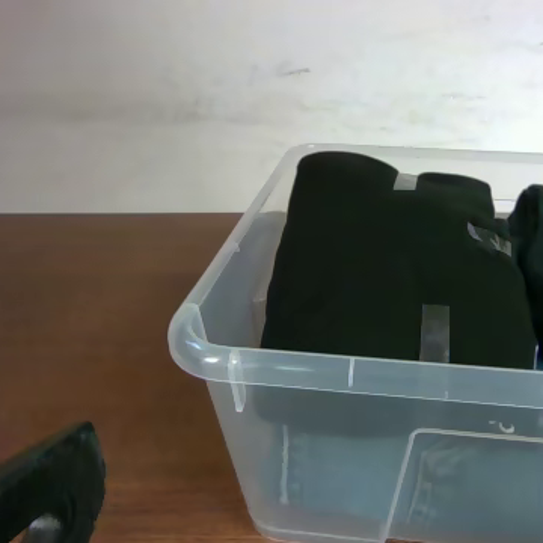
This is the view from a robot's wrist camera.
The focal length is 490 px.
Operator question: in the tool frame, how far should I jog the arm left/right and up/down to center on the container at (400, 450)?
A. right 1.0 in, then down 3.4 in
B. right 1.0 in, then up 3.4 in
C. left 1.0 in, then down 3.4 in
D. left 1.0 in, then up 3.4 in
A.

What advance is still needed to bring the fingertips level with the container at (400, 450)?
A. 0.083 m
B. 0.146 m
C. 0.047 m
A.

